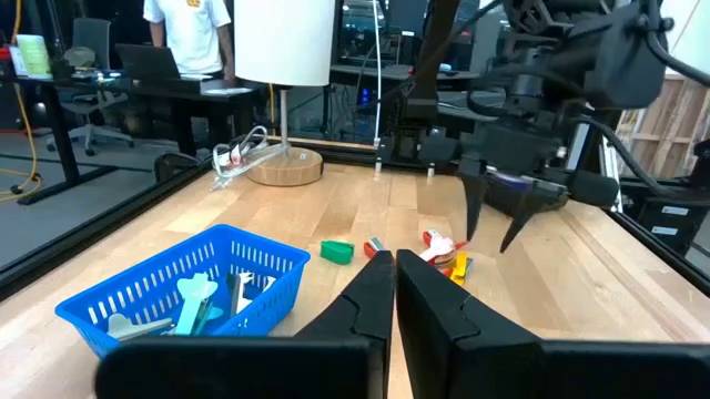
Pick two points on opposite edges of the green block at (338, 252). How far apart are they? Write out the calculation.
Real size ≈ 3.9 cm
Opposite edges: (321, 250), (353, 255)
Size in pixels = √((353 − 321)² + (255 − 250)²) = 32 px
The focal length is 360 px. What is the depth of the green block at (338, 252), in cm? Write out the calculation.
Depth = focal length × real size ÷ size in pixels = 360 × 3.9 ÷ 32 = 43.9 cm
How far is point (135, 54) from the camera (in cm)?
210.7
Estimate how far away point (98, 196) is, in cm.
241.8
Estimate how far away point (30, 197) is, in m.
2.28
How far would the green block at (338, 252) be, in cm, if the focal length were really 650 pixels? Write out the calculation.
Depth = focal length × real size ÷ size in pixels = 650 × 3.9 ÷ 32 = 79.2 cm
